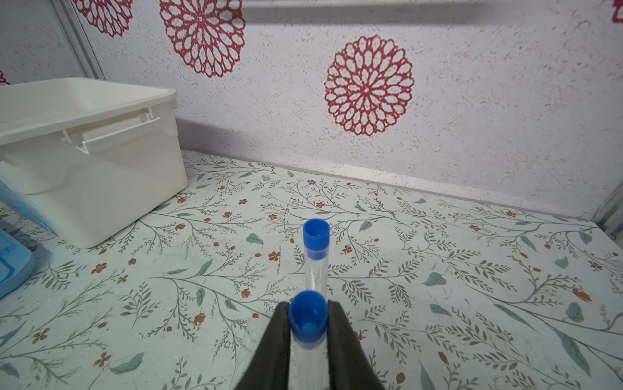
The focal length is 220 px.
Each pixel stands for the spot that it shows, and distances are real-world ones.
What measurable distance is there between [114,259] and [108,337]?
0.376 ft

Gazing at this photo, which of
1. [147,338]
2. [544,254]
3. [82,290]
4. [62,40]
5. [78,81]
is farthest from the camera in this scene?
[62,40]

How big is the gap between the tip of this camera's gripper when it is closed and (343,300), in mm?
189

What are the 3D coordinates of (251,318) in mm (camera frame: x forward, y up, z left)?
(245, -136, 65)

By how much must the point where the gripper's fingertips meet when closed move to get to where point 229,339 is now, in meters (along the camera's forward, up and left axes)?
(0.135, -0.096, 0.083)

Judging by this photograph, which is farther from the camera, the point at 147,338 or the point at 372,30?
the point at 372,30

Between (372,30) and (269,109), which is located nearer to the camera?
(372,30)

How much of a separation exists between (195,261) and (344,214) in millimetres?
243

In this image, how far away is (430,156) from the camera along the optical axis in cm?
45.4

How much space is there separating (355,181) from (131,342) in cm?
41.1

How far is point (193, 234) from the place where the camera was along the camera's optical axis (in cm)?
34.6

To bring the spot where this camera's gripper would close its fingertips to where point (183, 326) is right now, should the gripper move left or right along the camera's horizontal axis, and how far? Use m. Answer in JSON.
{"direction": "left", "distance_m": 0.137}

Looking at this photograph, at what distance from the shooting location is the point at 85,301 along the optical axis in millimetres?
259

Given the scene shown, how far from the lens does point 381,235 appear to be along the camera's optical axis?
1.144 ft

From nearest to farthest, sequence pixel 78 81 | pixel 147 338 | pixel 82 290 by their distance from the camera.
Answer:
pixel 147 338 → pixel 82 290 → pixel 78 81

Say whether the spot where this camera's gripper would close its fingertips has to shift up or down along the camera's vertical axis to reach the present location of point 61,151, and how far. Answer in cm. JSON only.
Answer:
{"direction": "up", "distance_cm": 9.2}

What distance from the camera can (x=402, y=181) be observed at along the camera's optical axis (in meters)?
0.492

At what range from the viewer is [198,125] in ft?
1.968

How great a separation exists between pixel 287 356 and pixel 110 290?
312mm

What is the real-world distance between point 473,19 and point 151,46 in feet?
2.193

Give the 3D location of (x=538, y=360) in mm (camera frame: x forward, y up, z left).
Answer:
(215, -158, -227)

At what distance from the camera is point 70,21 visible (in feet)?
1.762

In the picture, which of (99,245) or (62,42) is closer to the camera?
(99,245)

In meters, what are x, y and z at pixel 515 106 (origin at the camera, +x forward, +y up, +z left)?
(0.369, 0.132, -0.351)

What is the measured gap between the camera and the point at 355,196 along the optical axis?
16.93 inches

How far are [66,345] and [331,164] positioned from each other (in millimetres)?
479

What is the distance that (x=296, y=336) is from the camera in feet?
0.293
